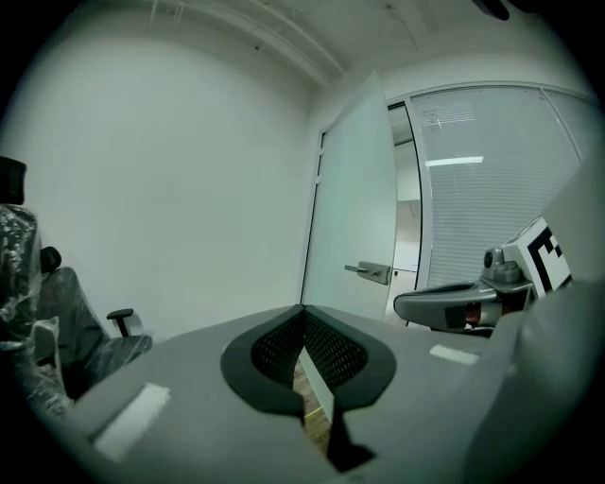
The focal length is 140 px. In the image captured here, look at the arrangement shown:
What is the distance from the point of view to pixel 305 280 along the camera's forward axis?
1.22 meters

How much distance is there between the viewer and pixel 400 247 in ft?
2.42

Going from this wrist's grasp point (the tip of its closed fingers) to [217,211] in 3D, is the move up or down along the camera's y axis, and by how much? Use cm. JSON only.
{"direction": "up", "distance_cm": 25.2}

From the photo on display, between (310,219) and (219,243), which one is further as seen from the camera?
(310,219)

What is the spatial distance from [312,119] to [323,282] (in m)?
1.80

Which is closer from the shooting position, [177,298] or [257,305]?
[177,298]

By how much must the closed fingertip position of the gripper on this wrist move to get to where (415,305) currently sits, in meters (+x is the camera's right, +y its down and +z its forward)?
(0.109, 0.015, 0.009)

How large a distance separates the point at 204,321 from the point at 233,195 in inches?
36.81

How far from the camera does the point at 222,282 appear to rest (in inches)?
35.62

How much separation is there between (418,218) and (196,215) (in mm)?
1337

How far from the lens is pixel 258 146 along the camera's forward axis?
3.371ft

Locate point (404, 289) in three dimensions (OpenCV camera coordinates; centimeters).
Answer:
(57.6, 28.2, 69.5)

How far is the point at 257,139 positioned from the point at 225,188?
1.719 feet

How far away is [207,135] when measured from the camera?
75.8 centimetres

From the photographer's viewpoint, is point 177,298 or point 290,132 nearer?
point 177,298

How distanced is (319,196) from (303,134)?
771 mm

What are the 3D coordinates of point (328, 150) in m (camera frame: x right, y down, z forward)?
(0.236, -0.847, 1.203)

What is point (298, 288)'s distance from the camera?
4.065ft

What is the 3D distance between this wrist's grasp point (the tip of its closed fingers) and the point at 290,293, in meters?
1.23

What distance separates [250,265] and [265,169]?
77.4 centimetres

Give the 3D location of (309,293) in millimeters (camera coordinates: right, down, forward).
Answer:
(52, 449, 1163)

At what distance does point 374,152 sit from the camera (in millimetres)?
603

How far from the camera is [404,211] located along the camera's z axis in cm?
73.7

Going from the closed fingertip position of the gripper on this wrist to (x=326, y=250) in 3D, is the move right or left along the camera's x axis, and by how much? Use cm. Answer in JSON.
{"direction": "right", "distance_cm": 17.4}

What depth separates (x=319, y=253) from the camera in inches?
45.14
